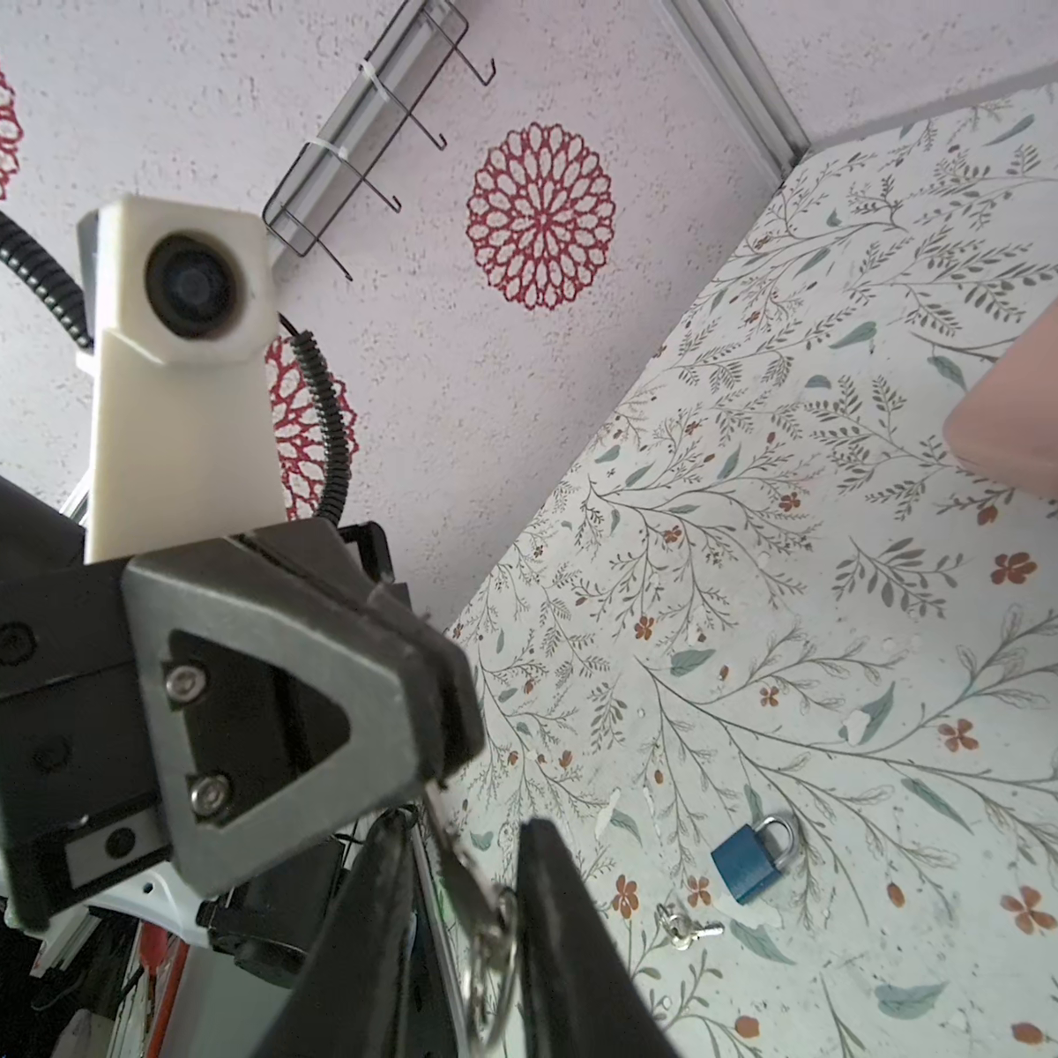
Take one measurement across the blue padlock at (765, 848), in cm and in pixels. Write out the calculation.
True size ~ 4.4 cm
Edge pixels: (723, 881), (796, 824)
Size in the image = sqrt((796 - 723)**2 + (881 - 824)**2) = 93 px
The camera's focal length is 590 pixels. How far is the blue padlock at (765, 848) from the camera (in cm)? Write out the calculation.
Depth = focal length * true size / size in the image = 590 * 4.4 / 93 = 27.9 cm
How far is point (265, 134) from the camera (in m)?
0.55
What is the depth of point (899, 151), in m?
0.50
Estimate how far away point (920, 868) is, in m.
0.24
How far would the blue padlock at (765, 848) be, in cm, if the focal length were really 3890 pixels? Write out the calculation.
Depth = focal length * true size / size in the image = 3890 * 4.4 / 93 = 184.0 cm
